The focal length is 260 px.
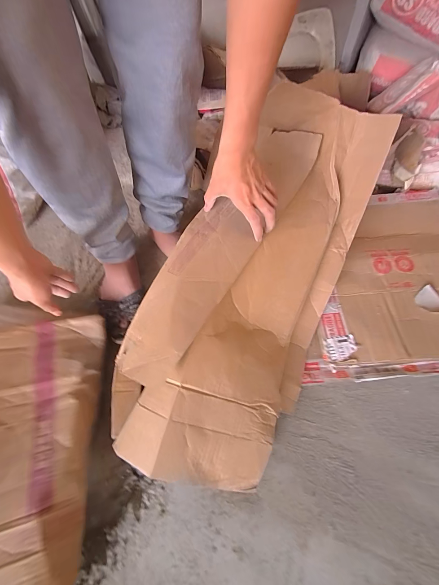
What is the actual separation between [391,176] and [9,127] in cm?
83.4

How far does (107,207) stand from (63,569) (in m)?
0.540

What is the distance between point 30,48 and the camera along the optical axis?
0.257m

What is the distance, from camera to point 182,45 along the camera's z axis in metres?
0.320

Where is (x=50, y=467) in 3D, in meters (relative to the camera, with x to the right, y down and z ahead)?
(-0.259, 0.268, 0.388)

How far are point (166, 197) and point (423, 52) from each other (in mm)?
790

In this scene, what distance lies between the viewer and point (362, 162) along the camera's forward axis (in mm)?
506

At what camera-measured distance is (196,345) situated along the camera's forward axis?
0.393 meters

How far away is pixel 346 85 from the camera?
75.5 cm

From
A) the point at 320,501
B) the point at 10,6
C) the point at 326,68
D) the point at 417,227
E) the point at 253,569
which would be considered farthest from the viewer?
the point at 326,68

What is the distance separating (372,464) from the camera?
16.44 inches

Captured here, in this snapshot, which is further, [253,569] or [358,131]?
[358,131]

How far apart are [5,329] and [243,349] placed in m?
0.435

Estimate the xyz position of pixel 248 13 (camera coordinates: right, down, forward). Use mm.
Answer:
(28, -277, 267)

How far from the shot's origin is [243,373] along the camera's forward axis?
1.344ft

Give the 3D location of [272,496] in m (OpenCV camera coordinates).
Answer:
(0.081, 0.316, 0.393)

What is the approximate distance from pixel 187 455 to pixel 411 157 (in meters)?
0.803

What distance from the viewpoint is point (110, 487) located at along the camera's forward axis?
440 millimetres

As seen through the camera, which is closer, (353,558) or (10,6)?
(10,6)

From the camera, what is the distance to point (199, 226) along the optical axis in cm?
46.9

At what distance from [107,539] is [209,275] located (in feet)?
1.451

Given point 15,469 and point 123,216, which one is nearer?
point 15,469

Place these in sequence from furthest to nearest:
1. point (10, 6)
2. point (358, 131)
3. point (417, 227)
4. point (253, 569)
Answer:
point (417, 227)
point (358, 131)
point (253, 569)
point (10, 6)
